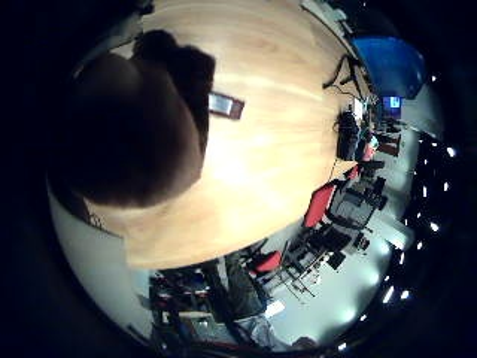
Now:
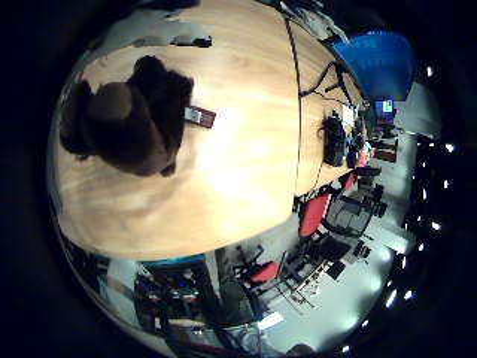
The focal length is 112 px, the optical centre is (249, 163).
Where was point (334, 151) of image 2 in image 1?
[348, 146]
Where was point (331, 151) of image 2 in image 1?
[345, 146]
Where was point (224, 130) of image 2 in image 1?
[251, 125]
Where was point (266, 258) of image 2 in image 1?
[269, 248]
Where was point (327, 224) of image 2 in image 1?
[330, 215]
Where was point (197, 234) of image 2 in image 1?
[218, 237]
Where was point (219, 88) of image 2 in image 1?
[246, 75]
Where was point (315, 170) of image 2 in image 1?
[329, 166]
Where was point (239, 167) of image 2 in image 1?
[265, 166]
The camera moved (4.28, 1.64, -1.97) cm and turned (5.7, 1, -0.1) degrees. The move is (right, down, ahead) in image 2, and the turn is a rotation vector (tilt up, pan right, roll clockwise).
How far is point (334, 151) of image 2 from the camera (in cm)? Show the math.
Match in image 1: (348, 146)
Lens distortion: too large to triangulate
Estimated depth: about 36.8 cm
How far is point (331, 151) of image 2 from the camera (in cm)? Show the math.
Match in image 1: (345, 146)
Lens distortion: too large to triangulate
Estimated depth: about 37.9 cm
